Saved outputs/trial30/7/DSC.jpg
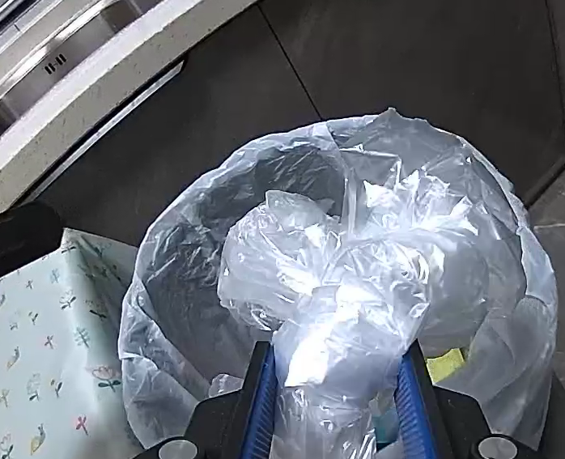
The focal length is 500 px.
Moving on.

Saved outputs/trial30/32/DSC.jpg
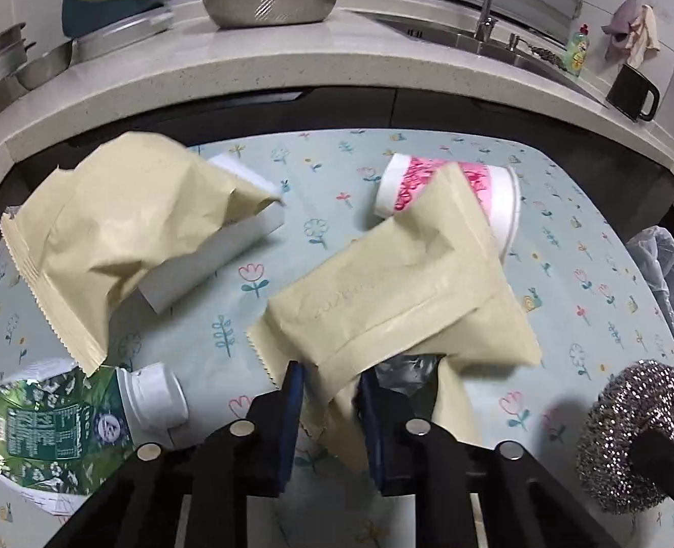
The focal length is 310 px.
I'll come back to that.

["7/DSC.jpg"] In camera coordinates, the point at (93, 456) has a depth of 256 mm.
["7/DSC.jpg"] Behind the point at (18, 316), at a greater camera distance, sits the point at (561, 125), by 565 mm.
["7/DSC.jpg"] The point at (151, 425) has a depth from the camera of 252 mm.
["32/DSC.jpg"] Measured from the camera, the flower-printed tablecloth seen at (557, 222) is 231 mm away.
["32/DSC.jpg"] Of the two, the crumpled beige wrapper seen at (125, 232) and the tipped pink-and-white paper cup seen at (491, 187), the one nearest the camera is the crumpled beige wrapper.
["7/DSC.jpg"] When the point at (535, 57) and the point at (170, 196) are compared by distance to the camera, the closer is the point at (170, 196).
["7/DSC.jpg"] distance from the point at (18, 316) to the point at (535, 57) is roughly 914 mm
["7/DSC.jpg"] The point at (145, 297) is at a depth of 318 mm.
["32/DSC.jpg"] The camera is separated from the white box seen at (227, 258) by 175 mm.
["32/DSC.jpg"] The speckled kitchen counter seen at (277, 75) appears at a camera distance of 271 mm.
